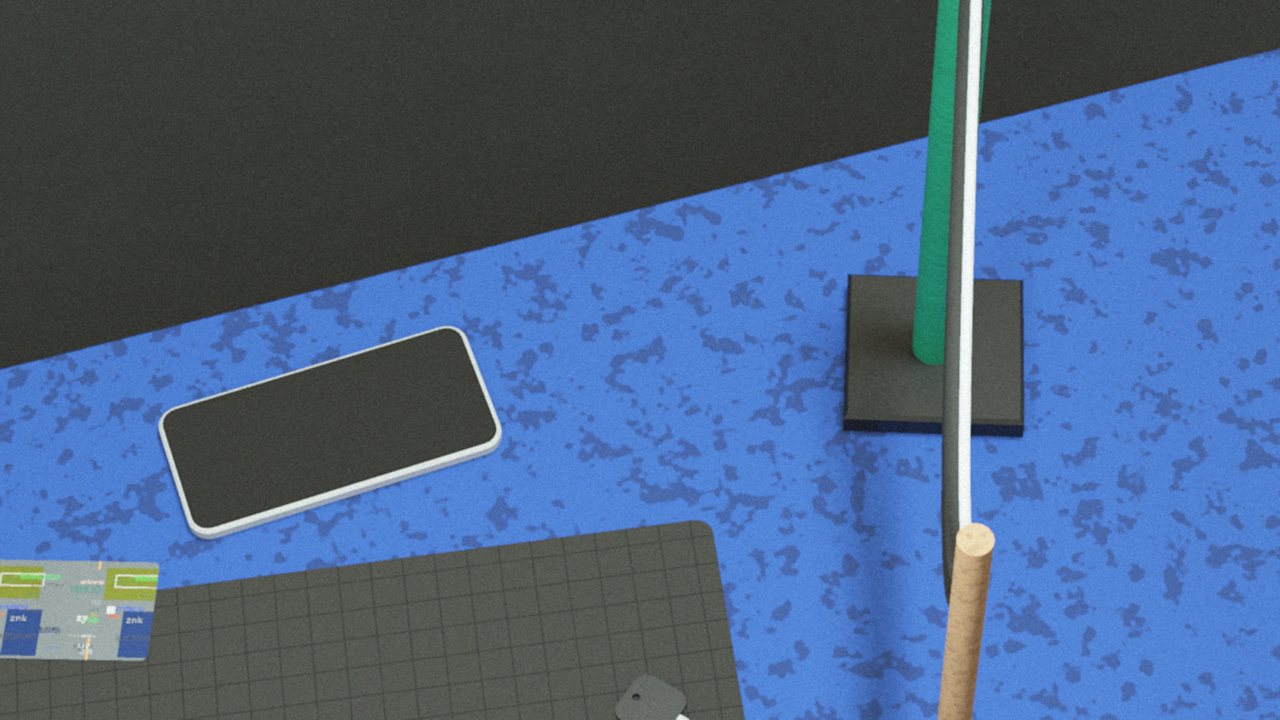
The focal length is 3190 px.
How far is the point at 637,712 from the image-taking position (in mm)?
1498

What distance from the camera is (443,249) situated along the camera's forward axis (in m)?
2.06

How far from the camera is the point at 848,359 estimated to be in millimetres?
1592

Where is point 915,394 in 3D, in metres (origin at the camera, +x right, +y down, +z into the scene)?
(0.136, 0.017, 1.579)

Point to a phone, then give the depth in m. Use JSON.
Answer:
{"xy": [329, 432], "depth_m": 1.584}

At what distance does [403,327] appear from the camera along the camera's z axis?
64.09 inches

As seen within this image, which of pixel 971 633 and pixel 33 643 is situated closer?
pixel 971 633

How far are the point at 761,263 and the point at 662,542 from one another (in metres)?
0.17

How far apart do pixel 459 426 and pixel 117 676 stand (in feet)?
0.68

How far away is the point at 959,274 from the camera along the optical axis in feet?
4.33

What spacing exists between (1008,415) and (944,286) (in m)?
0.08

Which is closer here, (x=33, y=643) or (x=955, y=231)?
(x=955, y=231)

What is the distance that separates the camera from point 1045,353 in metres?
1.61

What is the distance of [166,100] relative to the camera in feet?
6.11

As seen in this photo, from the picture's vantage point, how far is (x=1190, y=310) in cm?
162.0

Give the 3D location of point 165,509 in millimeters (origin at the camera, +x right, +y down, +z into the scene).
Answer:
(-233, 74, 1572)

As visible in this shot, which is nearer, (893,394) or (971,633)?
(971,633)

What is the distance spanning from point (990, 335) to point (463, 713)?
32.8 cm
